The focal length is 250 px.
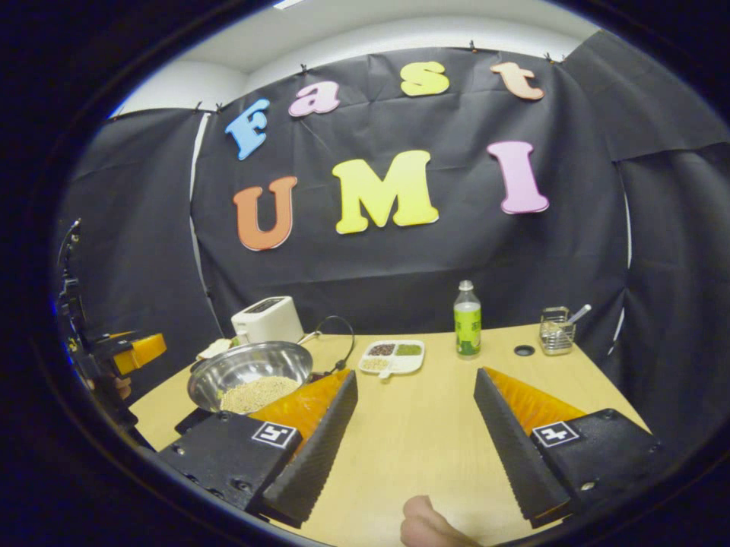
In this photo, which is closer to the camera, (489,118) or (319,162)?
(489,118)

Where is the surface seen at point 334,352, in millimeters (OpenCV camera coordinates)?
(-97, 260, 677)

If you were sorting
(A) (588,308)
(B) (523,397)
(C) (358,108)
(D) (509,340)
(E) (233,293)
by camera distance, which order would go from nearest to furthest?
(B) (523,397), (A) (588,308), (D) (509,340), (C) (358,108), (E) (233,293)

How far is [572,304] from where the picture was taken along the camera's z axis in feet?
2.082

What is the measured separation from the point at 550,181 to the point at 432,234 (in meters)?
0.478

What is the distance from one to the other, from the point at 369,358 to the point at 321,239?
1.690ft

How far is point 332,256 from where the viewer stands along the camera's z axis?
2.912ft

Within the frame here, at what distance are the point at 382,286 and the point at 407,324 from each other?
0.181m

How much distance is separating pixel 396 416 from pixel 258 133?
4.094ft

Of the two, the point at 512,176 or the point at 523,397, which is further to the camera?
the point at 512,176

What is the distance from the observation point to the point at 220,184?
0.931 meters

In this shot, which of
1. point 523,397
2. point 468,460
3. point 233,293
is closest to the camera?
point 523,397

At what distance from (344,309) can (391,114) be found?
876mm

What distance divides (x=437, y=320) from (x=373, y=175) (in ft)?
2.078

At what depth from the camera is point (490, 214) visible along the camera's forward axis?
27.50 inches

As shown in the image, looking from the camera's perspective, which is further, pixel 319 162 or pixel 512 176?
pixel 319 162

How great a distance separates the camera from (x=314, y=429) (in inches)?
3.17

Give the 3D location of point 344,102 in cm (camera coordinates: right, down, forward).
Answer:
(-13.6, -82.6, 79.5)

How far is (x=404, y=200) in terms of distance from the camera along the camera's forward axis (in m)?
0.799

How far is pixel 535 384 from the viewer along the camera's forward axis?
350mm

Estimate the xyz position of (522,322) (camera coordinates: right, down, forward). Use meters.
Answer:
(0.549, 0.199, 0.718)

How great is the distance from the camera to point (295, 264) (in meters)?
0.915

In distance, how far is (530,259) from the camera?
674mm
